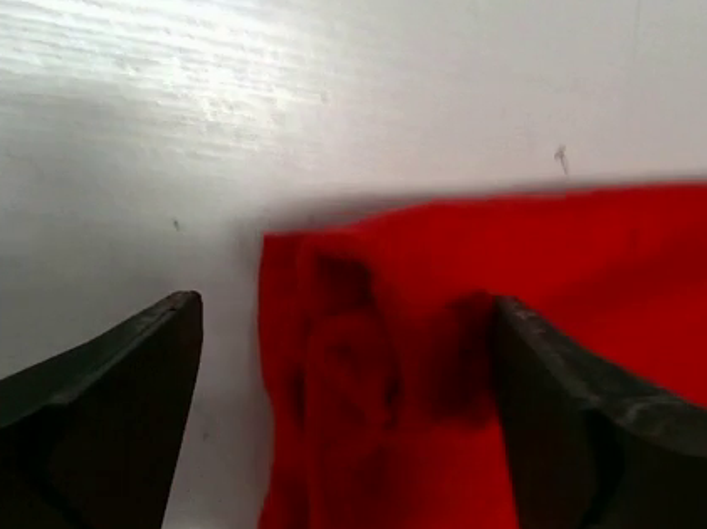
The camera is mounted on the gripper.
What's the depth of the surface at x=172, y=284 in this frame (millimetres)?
Estimated at 175 mm.
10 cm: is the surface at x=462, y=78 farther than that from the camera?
Yes.
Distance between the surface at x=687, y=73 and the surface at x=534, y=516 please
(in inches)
They're about 7.2 in apart.
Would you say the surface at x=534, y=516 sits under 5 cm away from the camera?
No.
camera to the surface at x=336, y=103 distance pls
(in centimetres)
It's 18.1 cm away.
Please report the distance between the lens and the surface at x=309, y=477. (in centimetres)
The surface at x=309, y=477 sits about 16.2 cm away.
